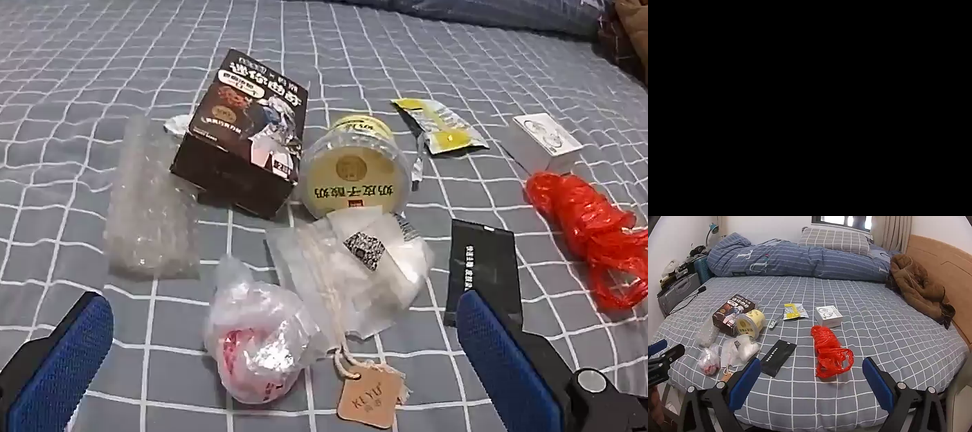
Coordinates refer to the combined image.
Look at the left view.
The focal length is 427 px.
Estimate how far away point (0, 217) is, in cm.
30.6
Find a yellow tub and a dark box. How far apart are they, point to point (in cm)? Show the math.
Yellow tub: pixel (357, 170), depth ≈ 31.6 cm
Dark box: pixel (246, 135), depth ≈ 32.2 cm
Difference in the image plane ≈ 8.7 cm
Depth difference = 32.2 − 31.6 = 0.6 cm
Total distance = √(difference in the image plane² + depth difference²) = √(8.7² + 0.6²) = 8.7 cm
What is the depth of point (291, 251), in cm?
28.7
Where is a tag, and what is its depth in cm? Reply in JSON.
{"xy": [369, 397], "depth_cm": 22.7}
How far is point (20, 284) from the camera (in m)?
0.265
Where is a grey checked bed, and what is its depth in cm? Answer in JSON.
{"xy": [10, 211], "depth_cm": 31.4}
